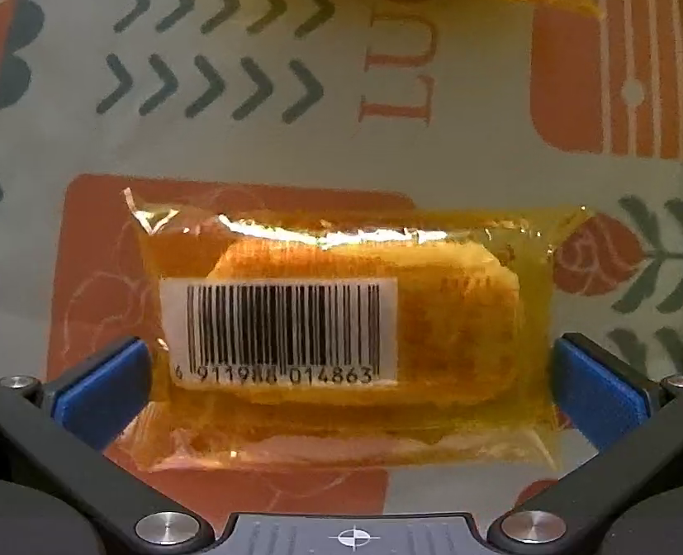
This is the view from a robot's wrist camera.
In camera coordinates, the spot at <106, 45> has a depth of 16 cm.
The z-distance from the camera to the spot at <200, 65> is 16 cm.
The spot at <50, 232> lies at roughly 16 cm from the camera.
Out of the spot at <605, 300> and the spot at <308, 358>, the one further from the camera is the spot at <605, 300>.
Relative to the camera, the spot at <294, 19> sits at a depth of 16 cm.
